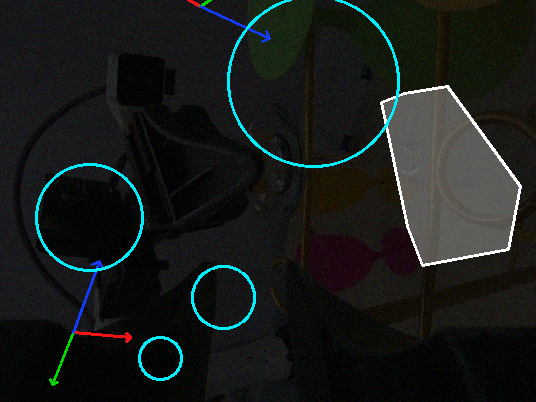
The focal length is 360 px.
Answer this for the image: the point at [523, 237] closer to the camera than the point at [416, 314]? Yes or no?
No.

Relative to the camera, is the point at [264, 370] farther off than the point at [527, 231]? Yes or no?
Yes.

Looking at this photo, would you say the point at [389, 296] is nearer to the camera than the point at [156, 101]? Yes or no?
No.

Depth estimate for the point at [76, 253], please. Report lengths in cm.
32.5 centimeters.

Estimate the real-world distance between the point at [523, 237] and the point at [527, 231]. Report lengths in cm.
0.8 centimeters.

